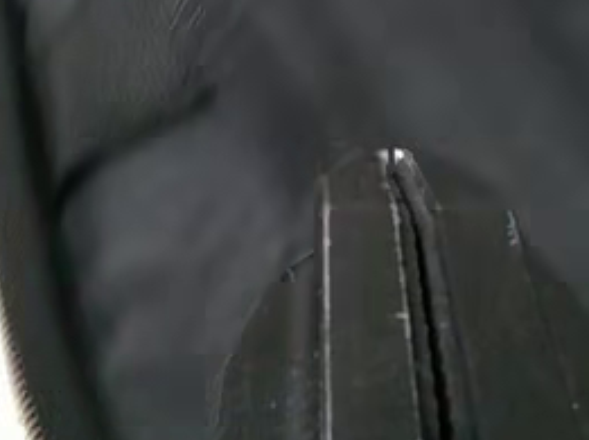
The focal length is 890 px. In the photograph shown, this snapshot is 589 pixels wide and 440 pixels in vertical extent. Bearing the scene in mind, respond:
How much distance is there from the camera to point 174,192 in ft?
0.609

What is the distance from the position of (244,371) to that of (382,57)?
0.412ft

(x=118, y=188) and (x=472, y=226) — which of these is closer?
(x=472, y=226)

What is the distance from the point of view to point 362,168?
89 millimetres

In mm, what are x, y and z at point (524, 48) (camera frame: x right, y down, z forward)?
(45, -34, 172)

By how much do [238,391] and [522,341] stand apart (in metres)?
0.021

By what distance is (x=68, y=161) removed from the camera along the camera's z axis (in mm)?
198

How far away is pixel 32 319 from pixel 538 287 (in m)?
0.133

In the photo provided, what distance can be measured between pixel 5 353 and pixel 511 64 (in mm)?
115

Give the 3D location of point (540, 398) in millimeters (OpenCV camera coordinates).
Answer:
(17, 12, 63)

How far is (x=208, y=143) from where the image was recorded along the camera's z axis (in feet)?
0.616

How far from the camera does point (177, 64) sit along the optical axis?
19.8 centimetres

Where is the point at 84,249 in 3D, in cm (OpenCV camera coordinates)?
(-4.4, 0.6, 18.8)

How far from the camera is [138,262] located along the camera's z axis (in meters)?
0.182

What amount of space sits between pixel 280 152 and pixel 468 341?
12.0cm

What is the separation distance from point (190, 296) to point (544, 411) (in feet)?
0.393

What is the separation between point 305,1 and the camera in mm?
195

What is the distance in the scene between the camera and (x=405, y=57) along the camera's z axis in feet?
0.597

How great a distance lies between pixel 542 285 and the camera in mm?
73
